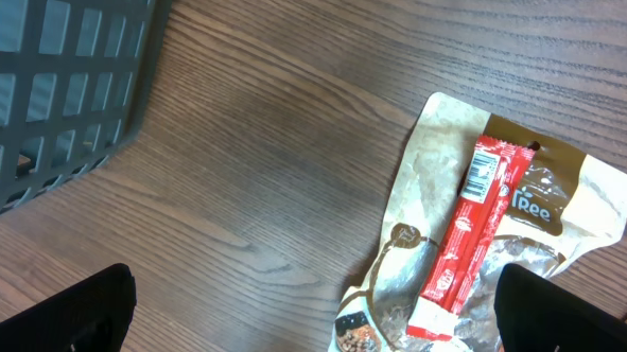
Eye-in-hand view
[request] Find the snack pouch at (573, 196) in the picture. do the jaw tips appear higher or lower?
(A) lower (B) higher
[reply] A
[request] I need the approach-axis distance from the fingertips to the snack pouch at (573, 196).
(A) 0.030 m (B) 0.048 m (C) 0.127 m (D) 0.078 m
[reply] C
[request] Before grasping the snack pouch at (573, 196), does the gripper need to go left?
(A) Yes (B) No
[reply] B
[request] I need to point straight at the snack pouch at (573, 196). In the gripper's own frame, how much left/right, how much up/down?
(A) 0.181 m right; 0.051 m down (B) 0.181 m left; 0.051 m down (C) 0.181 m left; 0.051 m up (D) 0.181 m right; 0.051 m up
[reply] A
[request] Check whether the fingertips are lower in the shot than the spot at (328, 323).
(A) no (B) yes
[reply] A
